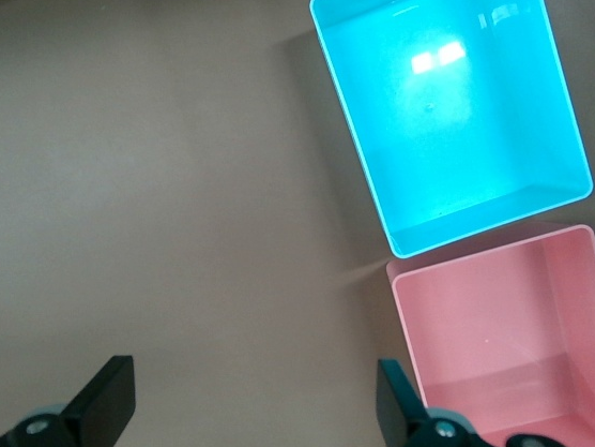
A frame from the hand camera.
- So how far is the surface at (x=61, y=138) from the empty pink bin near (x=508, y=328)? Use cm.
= 70.0
